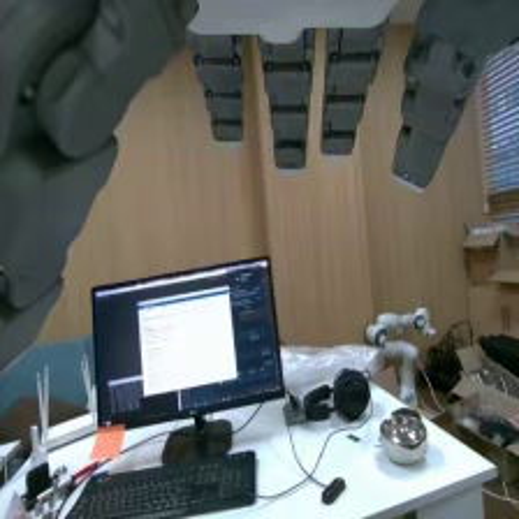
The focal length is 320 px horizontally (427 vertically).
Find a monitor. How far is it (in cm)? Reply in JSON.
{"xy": [193, 344], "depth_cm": 95.0}
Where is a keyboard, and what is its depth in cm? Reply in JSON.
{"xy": [230, 483], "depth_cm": 75.6}
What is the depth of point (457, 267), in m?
3.156
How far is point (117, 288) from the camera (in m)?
0.952
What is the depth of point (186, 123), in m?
2.645
